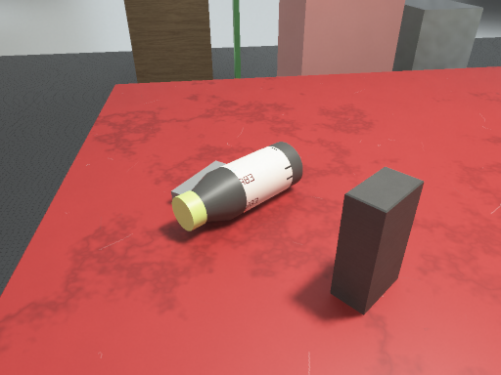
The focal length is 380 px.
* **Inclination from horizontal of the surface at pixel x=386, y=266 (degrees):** 90°
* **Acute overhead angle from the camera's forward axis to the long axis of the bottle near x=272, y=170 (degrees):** 47°
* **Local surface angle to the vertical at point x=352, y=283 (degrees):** 0°
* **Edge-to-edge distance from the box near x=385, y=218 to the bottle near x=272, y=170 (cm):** 9.8 cm
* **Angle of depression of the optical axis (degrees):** 32°
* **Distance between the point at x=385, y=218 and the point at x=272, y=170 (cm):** 14.5 cm
